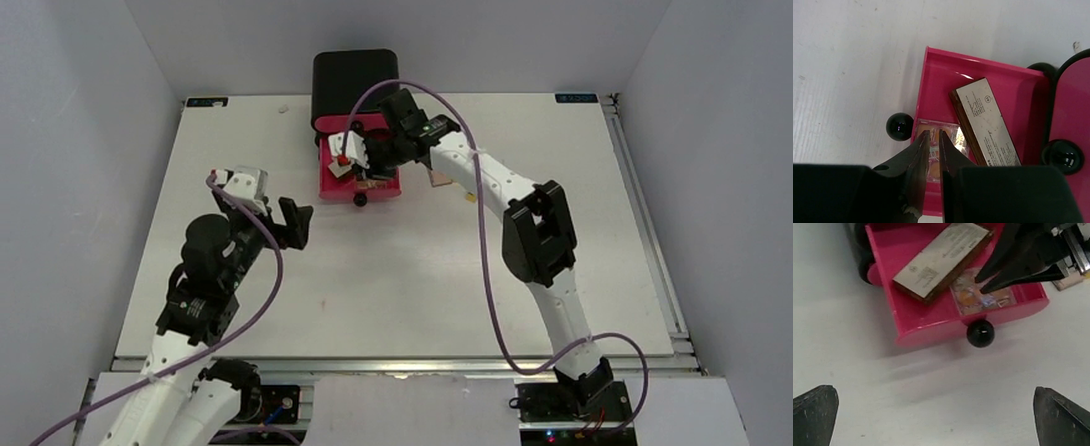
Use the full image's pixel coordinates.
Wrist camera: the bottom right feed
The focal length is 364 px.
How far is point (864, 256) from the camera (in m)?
0.421
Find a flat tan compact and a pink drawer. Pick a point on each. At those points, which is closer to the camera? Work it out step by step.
Flat tan compact: at (941, 258), depth: about 41.0 cm
Pink drawer: at (926, 328), depth: about 36.3 cm
Comparison: 36.3 < 41.0
Answer: pink drawer
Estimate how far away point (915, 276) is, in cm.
39.6
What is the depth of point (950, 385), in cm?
42.1
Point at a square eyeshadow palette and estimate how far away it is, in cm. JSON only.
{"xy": [992, 301], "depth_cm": 41.1}
